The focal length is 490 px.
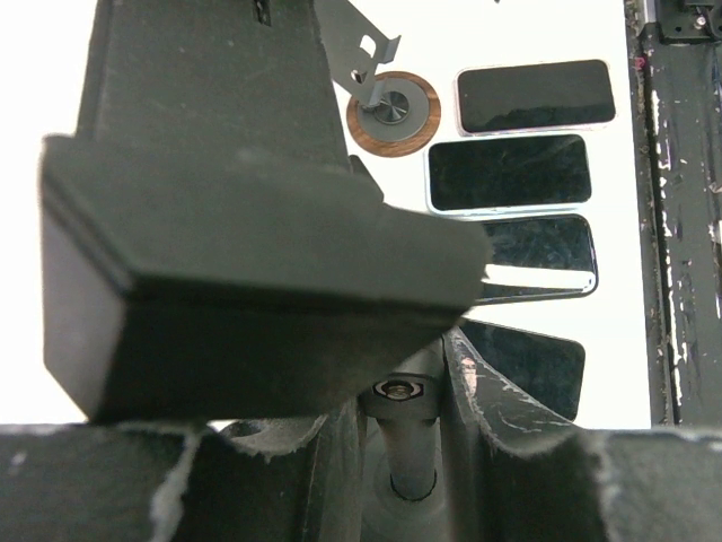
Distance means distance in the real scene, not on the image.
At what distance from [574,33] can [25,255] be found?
1.945 feet

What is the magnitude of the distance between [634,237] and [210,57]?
0.432 meters

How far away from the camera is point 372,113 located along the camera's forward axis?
0.477 m

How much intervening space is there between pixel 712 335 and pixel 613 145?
19.0 cm

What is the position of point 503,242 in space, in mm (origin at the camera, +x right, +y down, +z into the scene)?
(127, -26, 423)

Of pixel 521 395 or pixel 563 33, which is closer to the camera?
pixel 521 395

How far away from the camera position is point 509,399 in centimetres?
8.6

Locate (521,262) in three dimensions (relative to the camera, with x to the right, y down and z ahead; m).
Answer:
(0.141, -0.007, 0.415)

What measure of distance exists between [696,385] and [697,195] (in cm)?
16.8

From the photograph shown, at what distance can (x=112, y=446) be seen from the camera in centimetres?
3.5

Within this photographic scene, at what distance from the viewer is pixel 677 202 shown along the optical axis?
0.411 m

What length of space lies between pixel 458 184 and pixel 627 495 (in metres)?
0.432

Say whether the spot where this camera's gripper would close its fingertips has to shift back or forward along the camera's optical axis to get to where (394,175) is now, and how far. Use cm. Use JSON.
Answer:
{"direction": "forward", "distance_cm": 31.8}

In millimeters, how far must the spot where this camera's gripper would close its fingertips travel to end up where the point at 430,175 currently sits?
326

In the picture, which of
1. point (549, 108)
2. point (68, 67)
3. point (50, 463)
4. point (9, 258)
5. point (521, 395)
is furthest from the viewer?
point (68, 67)

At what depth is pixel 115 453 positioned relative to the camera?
1.36 inches

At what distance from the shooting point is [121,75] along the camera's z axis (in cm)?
6.1

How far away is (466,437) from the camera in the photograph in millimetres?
78

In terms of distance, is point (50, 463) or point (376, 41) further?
point (376, 41)

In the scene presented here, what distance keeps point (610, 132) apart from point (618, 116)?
0.060 feet

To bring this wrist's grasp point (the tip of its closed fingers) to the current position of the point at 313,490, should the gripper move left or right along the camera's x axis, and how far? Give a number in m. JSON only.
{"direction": "left", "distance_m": 0.019}

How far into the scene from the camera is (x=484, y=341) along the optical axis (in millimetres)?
403

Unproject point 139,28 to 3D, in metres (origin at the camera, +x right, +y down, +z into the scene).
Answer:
(-0.028, -0.031, 0.065)

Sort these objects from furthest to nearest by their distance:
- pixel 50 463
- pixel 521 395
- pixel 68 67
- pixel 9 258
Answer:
pixel 68 67
pixel 9 258
pixel 521 395
pixel 50 463

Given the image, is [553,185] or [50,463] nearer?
[50,463]

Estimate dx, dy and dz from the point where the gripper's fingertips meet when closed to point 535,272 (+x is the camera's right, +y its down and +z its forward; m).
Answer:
(0.138, -0.018, 0.262)

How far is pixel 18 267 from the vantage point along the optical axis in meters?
0.515
